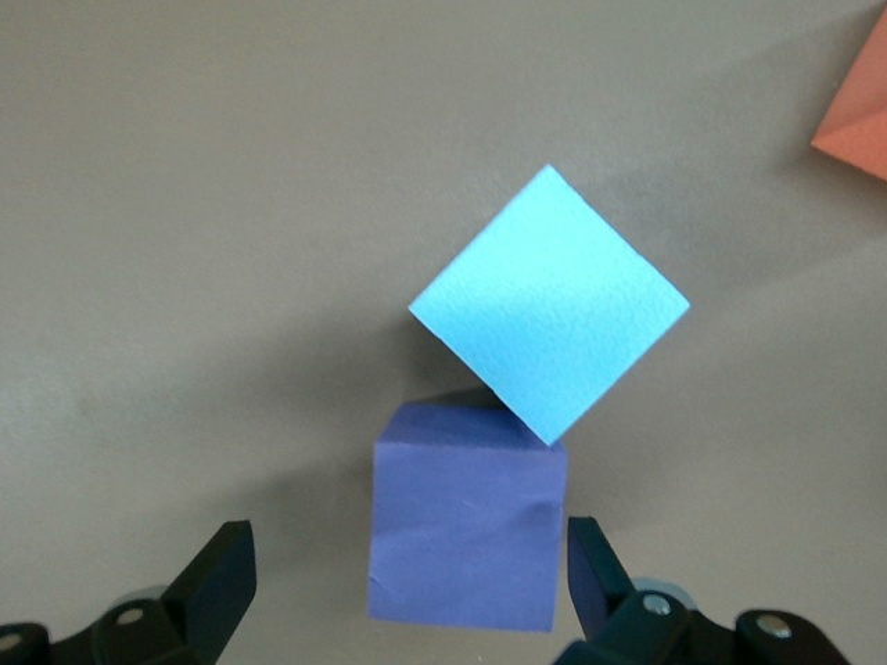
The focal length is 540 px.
1. If the wrist camera were rolled a full turn about its viewing axis before the shot, which side of the orange block at (851,132) would the purple block at (469,485) appear on, left or right? Format: JSON
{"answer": "left"}
2. Taking horizontal pixel position as a number rising toward the right, does the orange block at (851,132) score lower than the blue cube at (549,305)? Format: JSON
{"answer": "no"}
